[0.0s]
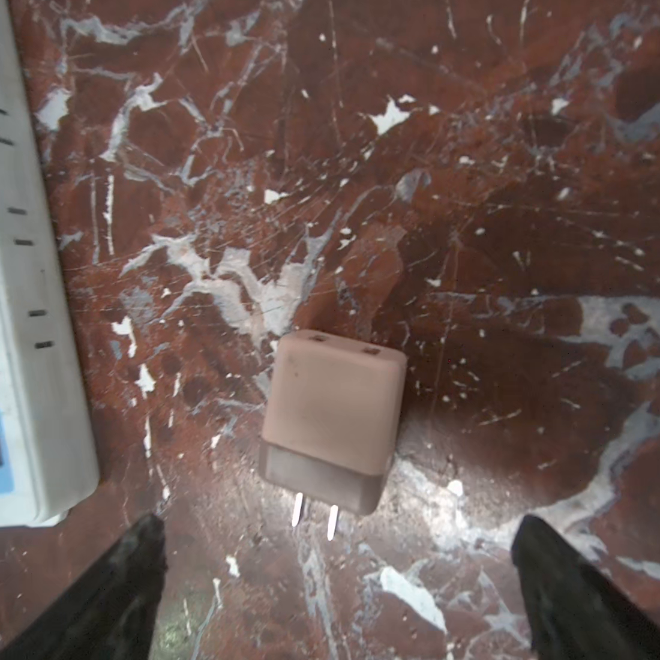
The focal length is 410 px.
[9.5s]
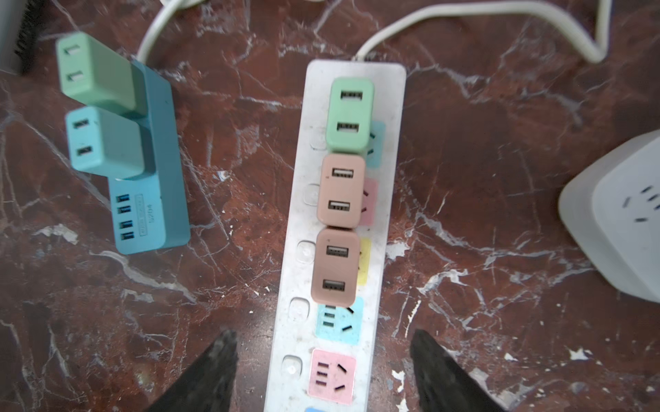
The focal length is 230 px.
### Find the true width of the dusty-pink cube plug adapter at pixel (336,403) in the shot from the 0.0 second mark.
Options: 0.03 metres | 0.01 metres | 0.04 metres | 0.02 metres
0.04 metres

